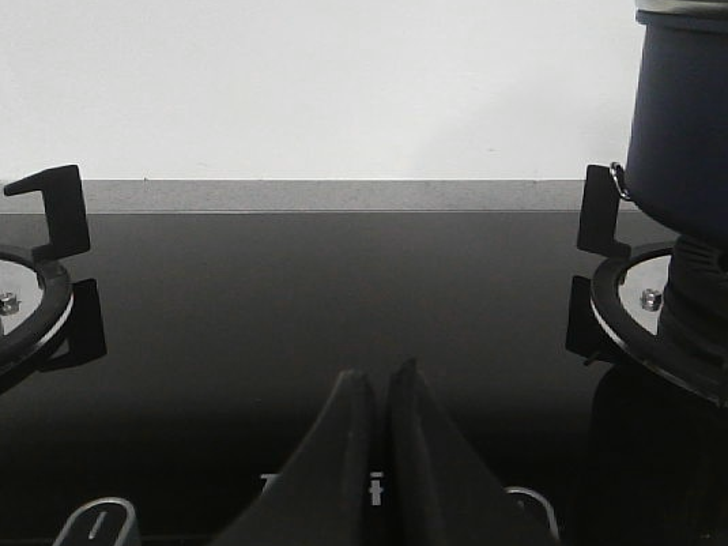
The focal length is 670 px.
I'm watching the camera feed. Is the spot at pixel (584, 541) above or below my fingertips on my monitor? below
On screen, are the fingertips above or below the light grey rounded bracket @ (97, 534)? above
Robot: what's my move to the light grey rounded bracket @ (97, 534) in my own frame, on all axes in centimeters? 6.5 cm left / 4.8 cm down / 2.5 cm forward
